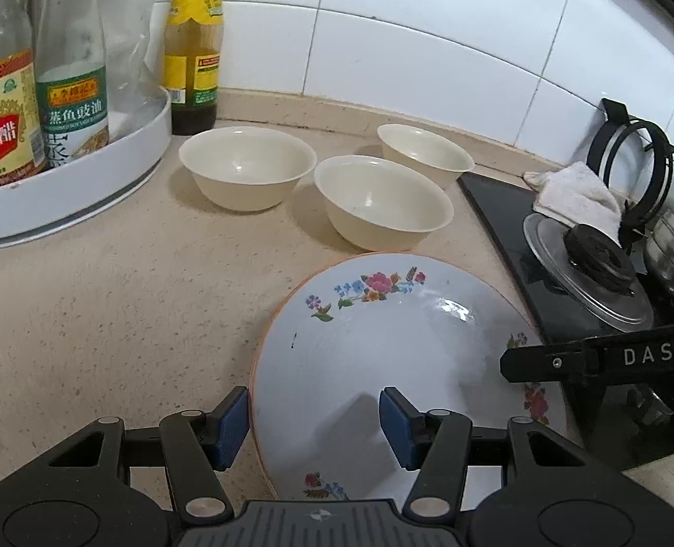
Distance of the cloth seen at (x=575, y=192) relative to the floral plate seen at (x=402, y=330)?
Roughly 460 mm in a straight line.
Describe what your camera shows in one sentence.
A gripper is over a kitchen counter holding a white floral plate and cream bowls, with sauce bottles on a white tray to the left and a black stove with a pot lid and a white cloth to the right.
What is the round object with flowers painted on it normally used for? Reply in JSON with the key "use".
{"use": "serving or holding food"}
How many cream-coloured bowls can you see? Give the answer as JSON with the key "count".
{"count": 3}
